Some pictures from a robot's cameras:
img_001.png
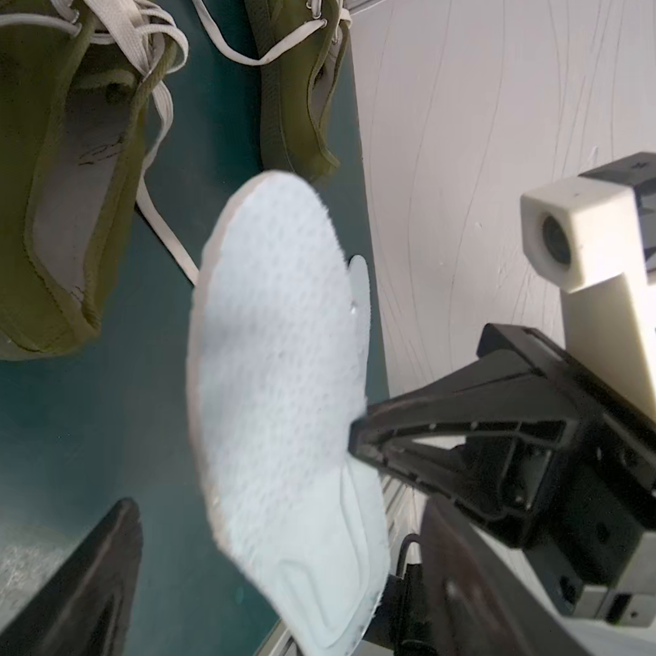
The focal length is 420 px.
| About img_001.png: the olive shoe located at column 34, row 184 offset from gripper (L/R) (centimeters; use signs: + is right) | -10 |
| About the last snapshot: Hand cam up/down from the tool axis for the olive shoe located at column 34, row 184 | up |
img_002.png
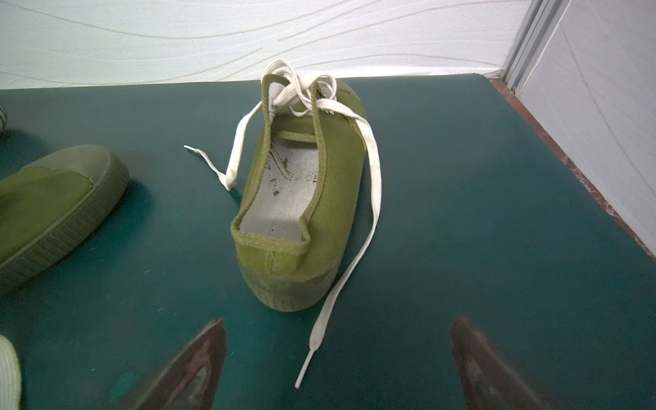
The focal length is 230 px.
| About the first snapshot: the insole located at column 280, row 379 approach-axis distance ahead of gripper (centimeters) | 4 |
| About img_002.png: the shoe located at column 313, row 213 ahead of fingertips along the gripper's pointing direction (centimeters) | 7 |
